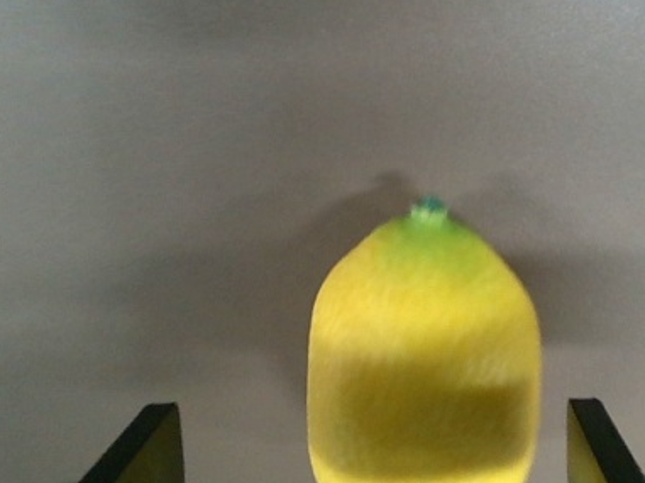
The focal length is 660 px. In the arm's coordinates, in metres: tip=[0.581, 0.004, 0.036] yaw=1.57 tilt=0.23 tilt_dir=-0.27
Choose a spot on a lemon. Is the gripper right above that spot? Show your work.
Lemon: at (424, 388)
Going straight down, the gripper lands at: (375, 409)
Gap right in the image ~ 0.013 m
Gap up in the image ~ 0.019 m
Image right, in the arm's axes = (cos(yaw), sin(yaw)) = (cos(1.57), sin(1.57)) = (0.001, 1.000)
Image up, in the arm's axes = (-sin(yaw), cos(yaw)) = (-1.000, 0.001)
Move = gap right * image right + gap up * image up = 0.013 * (0.001, 1.000) + 0.019 * (-1.000, 0.001) = (-0.019, 0.013) m
New position = tip + move = (0.581, 0.004) + (-0.019, 0.013) = (0.562, 0.017) m
Distance to move = sqrt((-0.019)**2 + 0.013**2) = 0.023 m
Lined up (within 0.02 m)? 0.023 >= 0.02, so no
